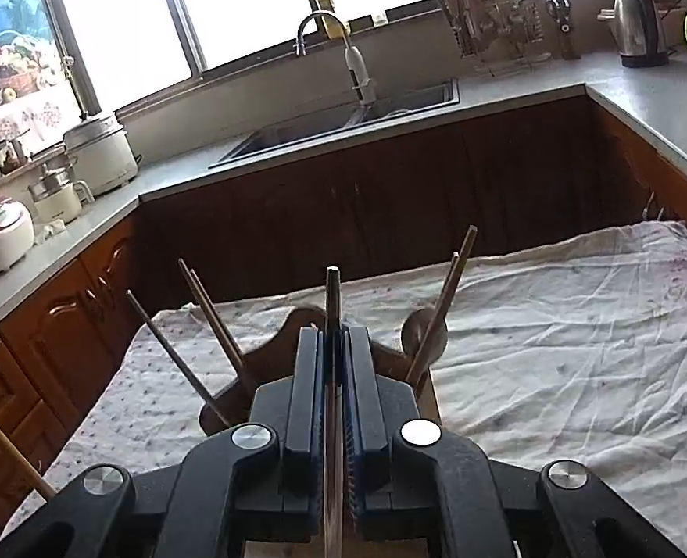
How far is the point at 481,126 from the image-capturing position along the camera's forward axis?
3.824 ft

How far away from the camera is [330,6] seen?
5.157 ft

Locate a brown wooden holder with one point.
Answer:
(293, 318)

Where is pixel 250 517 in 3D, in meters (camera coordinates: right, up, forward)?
(-0.014, -0.039, 0.070)

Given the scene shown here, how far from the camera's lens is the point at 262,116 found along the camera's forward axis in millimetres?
1881

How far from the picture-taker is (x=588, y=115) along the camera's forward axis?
1.073 meters

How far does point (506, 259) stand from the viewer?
582 mm

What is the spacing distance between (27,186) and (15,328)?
29.35 inches

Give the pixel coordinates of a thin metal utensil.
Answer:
[333, 500]

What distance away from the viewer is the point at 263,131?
176.2cm

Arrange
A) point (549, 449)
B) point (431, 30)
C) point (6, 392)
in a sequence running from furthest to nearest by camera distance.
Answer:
point (431, 30) → point (6, 392) → point (549, 449)

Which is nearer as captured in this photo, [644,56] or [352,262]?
[644,56]

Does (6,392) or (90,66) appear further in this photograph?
(90,66)

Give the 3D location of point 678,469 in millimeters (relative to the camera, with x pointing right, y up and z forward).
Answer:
(251, -153, 280)

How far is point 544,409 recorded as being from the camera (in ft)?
1.278

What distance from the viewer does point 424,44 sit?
62.25 inches

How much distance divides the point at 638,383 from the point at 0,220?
1.538 metres

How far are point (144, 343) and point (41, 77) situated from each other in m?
1.916

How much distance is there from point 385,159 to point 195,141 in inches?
43.56
